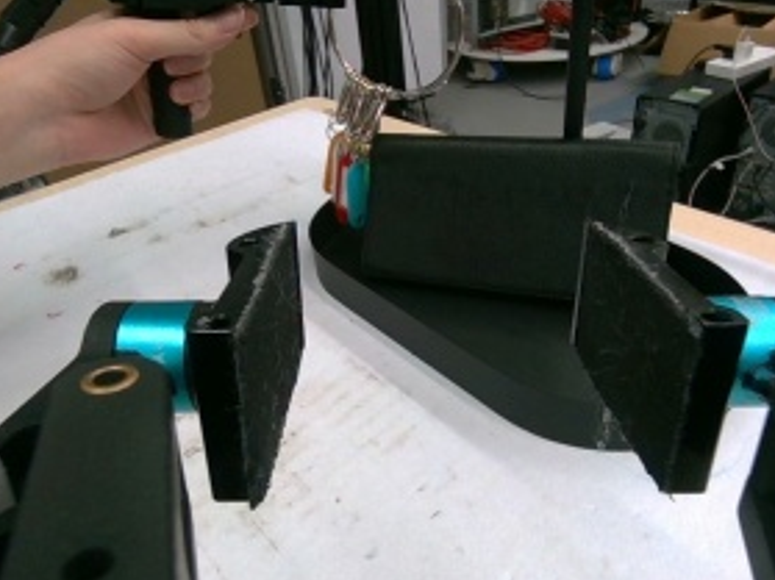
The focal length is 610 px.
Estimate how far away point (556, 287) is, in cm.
36.0
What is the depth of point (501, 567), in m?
0.238
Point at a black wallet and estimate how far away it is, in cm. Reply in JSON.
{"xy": [484, 201], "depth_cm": 37.1}
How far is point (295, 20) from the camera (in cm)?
186.3
